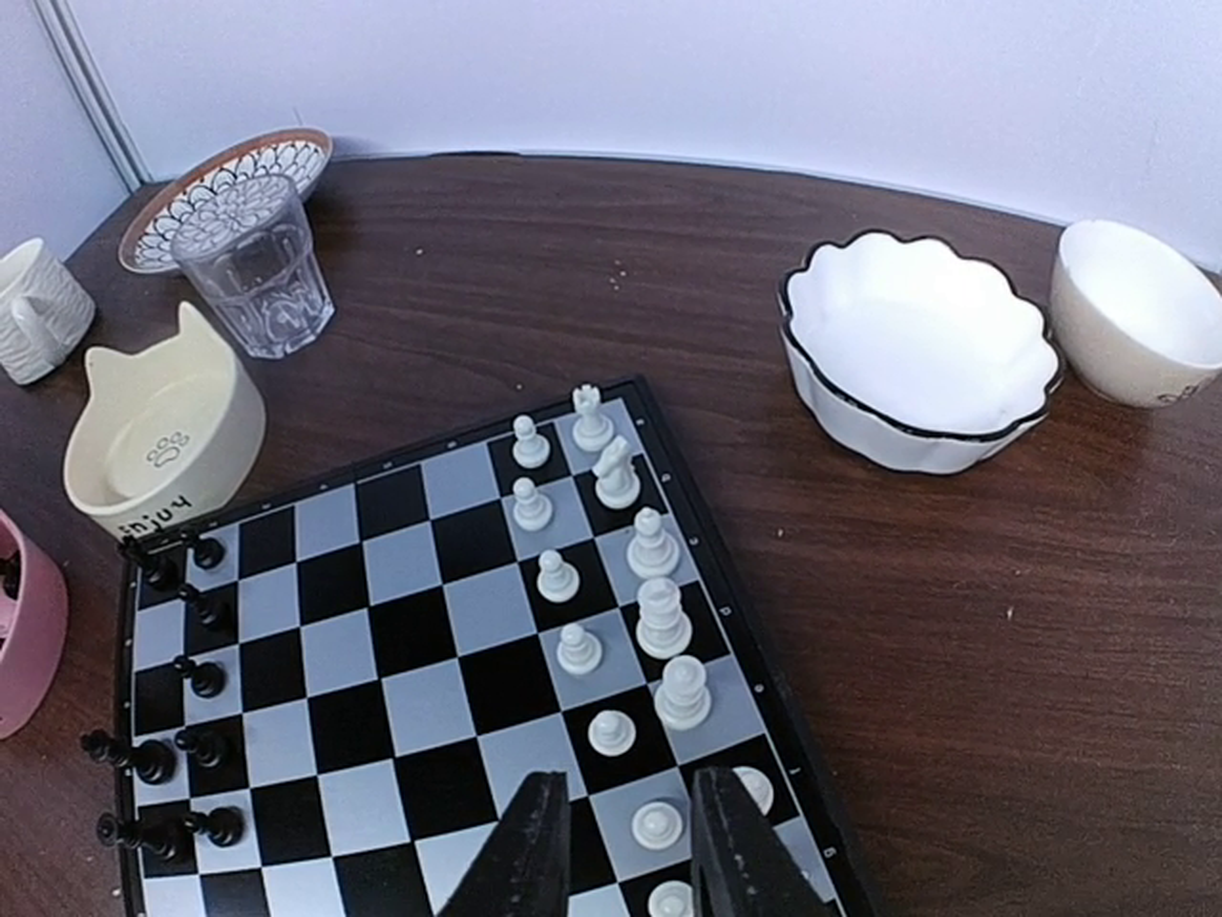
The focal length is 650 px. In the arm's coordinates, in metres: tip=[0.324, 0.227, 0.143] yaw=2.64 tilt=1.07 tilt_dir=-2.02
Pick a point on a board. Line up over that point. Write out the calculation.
Board: pixel (396, 692)
Where the gripper would land: (666, 840)
Error right in the picture ≈ -0.099 m
Error up in the picture ≈ 0.052 m
Picture right, in the arm's axes = (cos(yaw), sin(yaw)) = (cos(2.64), sin(2.64)) = (-0.877, 0.481)
Picture up, in the arm's axes = (-sin(yaw), cos(yaw)) = (-0.481, -0.877)
Move = error right × picture right + error up × picture up = -0.099 × (-0.877, 0.481) + 0.052 × (-0.481, -0.877) = (0.062, -0.093) m
Goal = tip + move = (0.324, 0.227) + (0.062, -0.093) = (0.386, 0.134) m
Distance to move = √(0.062² + (-0.093)²) = 0.112 m
Lined up before the move (within 0.02 m)? 0.112 ≥ 0.02, so no
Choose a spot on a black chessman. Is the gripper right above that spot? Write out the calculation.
Black chessman: pixel (205, 677)
Where the gripper would land: (666, 840)
Error right in the picture ≈ -0.184 m
Error up in the picture ≈ 0.047 m
Picture right, in the arm's axes = (cos(yaw), sin(yaw)) = (cos(2.64), sin(2.64)) = (-0.877, 0.481)
Picture up, in the arm's axes = (-sin(yaw), cos(yaw)) = (-0.481, -0.877)
Move = error right × picture right + error up × picture up = -0.184 × (-0.877, 0.481) + 0.047 × (-0.481, -0.877) = (0.139, -0.130) m
Goal = tip + move = (0.324, 0.227) + (0.139, -0.130) = (0.463, 0.097) m
Distance to move = √(0.139² + (-0.130)²) = 0.190 m
Lined up (within 0.02 m)? 0.190 ≥ 0.02, so no
